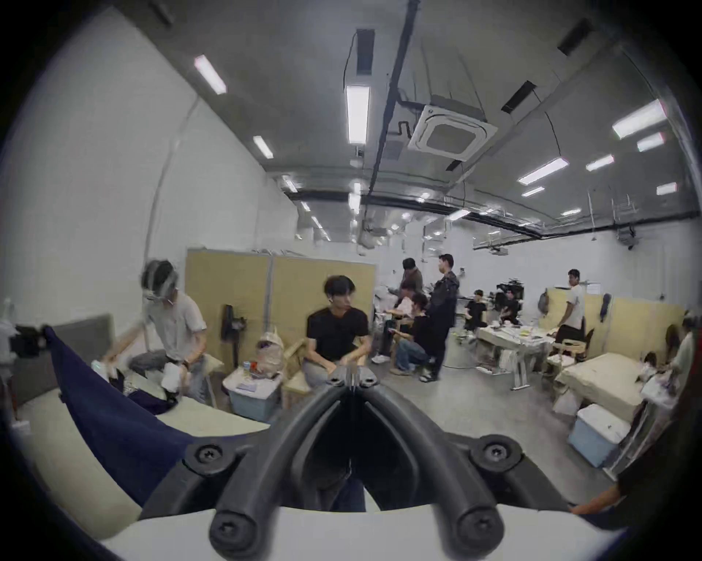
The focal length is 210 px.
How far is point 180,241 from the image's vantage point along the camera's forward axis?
5.554ft

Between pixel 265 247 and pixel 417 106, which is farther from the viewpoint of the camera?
pixel 265 247

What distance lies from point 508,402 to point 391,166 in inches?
296.08

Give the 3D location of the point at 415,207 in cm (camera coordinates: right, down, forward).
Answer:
(212.9, -242.9, 638.3)

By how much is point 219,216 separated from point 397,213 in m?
6.166

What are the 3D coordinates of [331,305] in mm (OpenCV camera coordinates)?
(-142, 183, 1529)

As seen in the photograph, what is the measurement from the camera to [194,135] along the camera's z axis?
56.78 inches

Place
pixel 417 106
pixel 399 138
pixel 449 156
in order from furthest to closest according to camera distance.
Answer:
pixel 399 138 → pixel 449 156 → pixel 417 106

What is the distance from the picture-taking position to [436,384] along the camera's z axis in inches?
92.73

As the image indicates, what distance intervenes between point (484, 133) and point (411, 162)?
487.9cm

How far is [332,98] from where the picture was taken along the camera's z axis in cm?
348.7

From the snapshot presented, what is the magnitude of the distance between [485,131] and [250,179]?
3.630 metres

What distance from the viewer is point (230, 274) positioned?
6.019 ft

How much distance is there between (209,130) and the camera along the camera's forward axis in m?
1.649

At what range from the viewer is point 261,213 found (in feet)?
12.128

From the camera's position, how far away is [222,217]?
7.918 ft

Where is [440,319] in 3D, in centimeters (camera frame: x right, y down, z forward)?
(112.8, 49.0, 244.3)

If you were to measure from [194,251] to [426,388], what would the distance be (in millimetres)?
3103

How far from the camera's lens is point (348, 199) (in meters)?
6.417

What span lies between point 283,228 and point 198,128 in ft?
11.965

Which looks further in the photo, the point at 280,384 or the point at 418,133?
the point at 418,133

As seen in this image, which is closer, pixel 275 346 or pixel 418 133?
pixel 275 346

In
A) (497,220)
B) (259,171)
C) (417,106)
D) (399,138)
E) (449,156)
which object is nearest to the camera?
(417,106)
